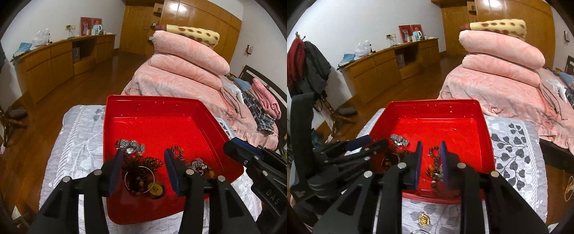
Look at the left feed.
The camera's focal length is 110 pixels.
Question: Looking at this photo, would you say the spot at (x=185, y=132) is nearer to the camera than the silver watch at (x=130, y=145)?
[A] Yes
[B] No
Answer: [B] No

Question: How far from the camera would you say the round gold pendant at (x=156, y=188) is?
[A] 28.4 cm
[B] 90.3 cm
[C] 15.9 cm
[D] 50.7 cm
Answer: [C] 15.9 cm

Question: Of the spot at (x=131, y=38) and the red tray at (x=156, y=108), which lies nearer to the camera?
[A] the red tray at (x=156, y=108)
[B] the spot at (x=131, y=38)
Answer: [A] the red tray at (x=156, y=108)

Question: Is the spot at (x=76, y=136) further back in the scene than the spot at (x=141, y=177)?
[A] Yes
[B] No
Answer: [A] Yes

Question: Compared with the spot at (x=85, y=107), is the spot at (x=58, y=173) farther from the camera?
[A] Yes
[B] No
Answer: [B] No

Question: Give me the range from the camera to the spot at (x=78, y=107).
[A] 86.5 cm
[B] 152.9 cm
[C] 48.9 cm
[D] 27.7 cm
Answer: [D] 27.7 cm

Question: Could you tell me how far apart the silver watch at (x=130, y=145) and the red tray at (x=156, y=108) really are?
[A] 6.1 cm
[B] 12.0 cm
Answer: [B] 12.0 cm

